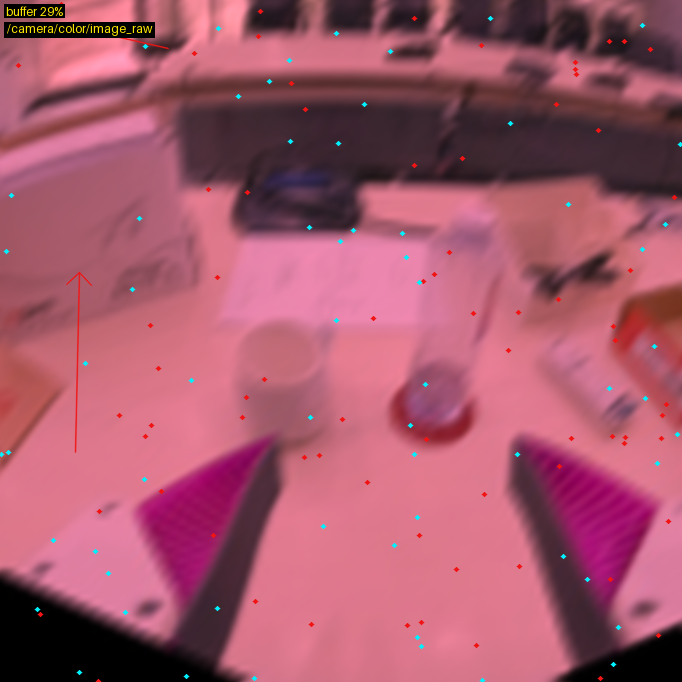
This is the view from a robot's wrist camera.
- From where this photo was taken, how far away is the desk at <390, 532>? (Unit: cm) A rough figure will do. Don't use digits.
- Forty-one centimetres
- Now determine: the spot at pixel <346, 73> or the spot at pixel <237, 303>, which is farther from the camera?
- The spot at pixel <346, 73>
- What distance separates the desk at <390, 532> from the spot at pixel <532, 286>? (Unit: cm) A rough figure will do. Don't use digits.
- Thirty-four centimetres
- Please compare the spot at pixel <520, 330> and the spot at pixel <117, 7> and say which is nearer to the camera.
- The spot at pixel <520, 330>
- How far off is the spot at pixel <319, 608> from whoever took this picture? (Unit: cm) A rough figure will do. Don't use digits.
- Thirty-five centimetres
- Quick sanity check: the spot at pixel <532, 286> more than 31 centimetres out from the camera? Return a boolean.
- True
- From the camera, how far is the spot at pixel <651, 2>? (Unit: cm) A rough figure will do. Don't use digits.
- Two hundred eighty-three centimetres
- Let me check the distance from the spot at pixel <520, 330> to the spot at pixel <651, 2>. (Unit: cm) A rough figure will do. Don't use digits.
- Four hundred fifty-seven centimetres
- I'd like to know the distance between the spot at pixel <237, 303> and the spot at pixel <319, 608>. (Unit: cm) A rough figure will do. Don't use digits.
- Forty centimetres
